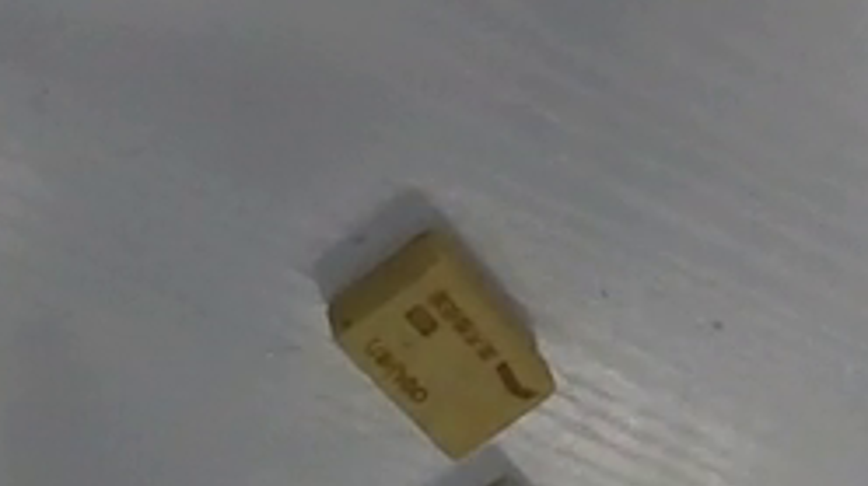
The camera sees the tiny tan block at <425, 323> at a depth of 215 mm.
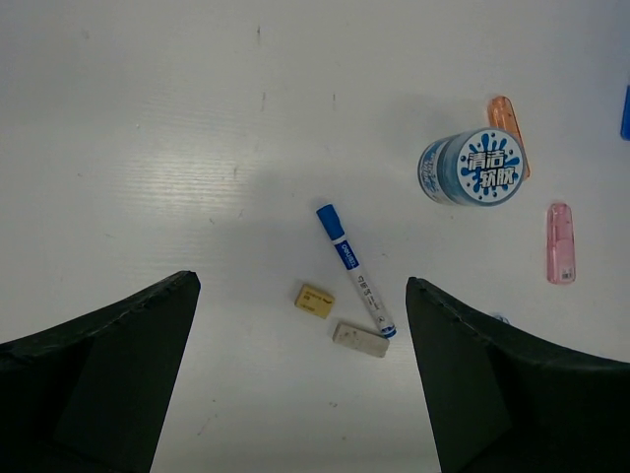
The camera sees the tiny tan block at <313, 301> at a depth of 363 mm.
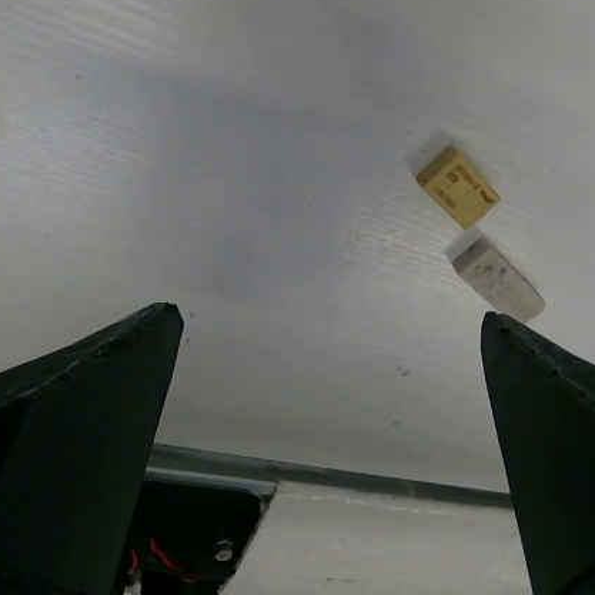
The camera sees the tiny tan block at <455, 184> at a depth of 242 mm.
